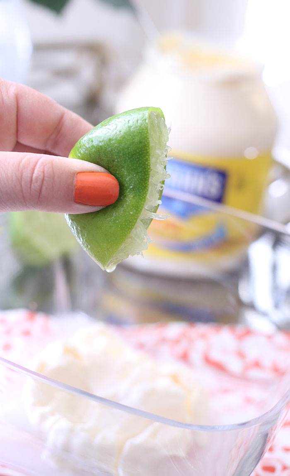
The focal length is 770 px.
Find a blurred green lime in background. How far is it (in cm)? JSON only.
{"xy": [40, 237], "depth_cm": 45.3}
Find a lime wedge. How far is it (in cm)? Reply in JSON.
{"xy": [136, 181], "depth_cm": 29.1}
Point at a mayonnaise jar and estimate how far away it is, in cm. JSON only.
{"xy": [206, 150], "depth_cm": 45.9}
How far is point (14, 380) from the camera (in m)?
0.309
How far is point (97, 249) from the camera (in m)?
0.301
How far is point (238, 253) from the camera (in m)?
0.473
